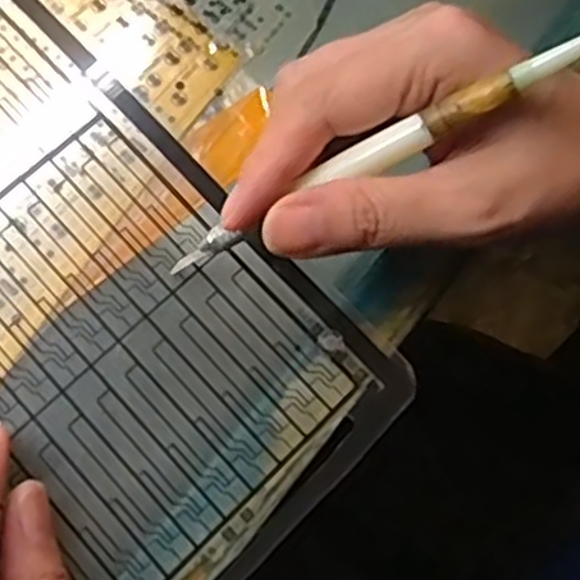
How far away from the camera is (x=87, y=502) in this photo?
250 millimetres

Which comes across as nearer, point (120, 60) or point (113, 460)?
point (113, 460)

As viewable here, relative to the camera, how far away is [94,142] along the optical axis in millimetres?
272

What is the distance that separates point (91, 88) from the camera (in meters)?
0.28

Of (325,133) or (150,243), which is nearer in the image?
(325,133)

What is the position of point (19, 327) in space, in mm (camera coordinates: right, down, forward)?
(-83, 11, 257)

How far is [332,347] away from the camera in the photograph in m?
0.27

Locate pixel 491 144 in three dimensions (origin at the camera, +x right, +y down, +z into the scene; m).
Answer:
(0.055, -0.040, 0.232)

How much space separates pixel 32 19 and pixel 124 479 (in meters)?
0.16

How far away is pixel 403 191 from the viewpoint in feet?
0.76

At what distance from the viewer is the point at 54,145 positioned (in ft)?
0.89

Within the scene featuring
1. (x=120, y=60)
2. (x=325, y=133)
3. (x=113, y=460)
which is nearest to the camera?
(x=325, y=133)

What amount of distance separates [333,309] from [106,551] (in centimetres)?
9.8

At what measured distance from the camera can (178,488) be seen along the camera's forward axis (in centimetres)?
25.4

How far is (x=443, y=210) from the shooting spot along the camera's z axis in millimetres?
229

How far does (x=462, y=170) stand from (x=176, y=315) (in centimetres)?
9.8

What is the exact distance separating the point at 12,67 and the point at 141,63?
0.144 feet

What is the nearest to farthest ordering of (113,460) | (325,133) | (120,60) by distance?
(325,133), (113,460), (120,60)

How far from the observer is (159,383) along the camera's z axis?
25.9 centimetres

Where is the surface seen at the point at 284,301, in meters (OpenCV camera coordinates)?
(-0.002, 0.003, 0.269)

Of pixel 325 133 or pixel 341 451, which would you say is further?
pixel 341 451

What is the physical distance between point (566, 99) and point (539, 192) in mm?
28
